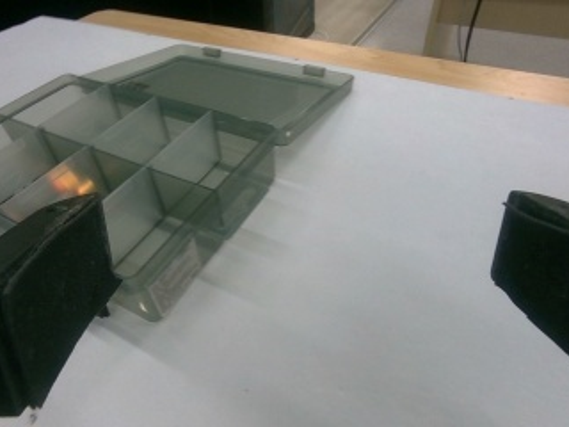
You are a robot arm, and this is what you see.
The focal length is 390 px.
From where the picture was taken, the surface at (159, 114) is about 27.8 centimetres away.
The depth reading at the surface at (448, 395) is 16.4 centimetres.
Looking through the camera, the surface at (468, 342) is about 17.9 centimetres away.
